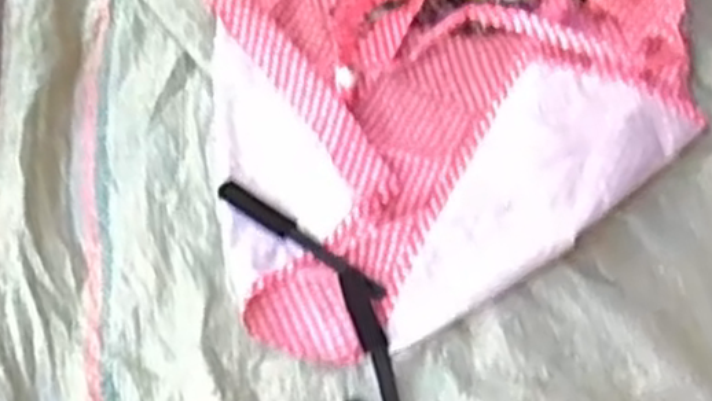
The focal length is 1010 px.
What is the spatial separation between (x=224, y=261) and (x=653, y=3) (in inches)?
14.10

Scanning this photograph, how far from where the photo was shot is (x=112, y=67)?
74.5cm

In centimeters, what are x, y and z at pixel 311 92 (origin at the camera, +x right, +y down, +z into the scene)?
(-3.1, -7.6, 71.1)

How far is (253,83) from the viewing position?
719 mm

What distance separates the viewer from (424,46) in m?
0.75

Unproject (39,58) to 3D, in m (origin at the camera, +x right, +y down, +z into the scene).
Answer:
(-0.222, -0.100, 0.722)

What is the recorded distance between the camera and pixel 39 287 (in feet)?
2.17

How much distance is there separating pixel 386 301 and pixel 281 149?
0.13 meters

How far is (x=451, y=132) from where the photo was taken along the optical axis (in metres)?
0.71

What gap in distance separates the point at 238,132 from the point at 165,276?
0.11m

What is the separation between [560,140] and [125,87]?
0.31 metres

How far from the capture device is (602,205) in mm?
664

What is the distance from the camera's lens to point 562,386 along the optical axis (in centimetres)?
63.6

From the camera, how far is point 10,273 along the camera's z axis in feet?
2.17

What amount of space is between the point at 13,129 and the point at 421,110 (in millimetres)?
280

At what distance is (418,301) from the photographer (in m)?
0.65

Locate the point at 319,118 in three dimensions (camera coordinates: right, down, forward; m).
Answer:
(-0.025, -0.057, 0.703)

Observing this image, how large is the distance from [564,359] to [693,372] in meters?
0.08
